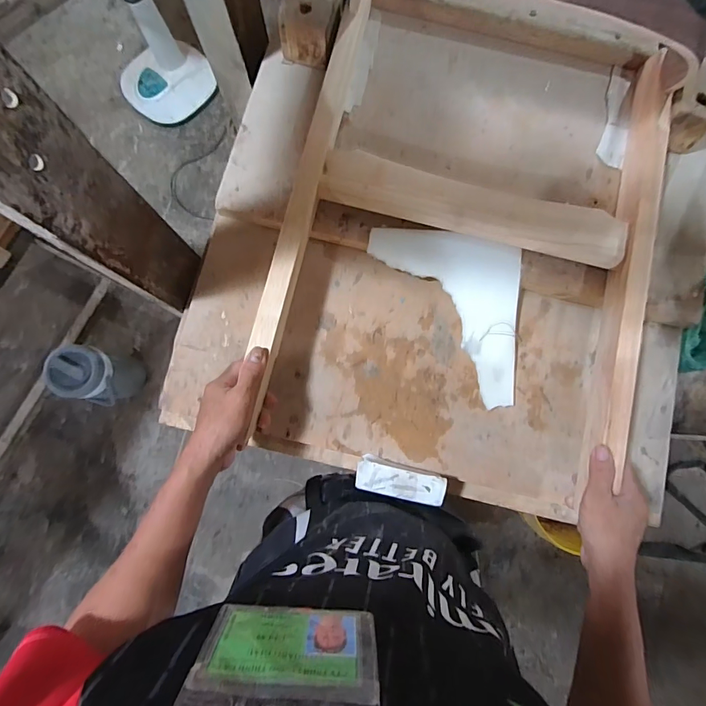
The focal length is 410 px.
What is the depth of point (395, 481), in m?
0.554
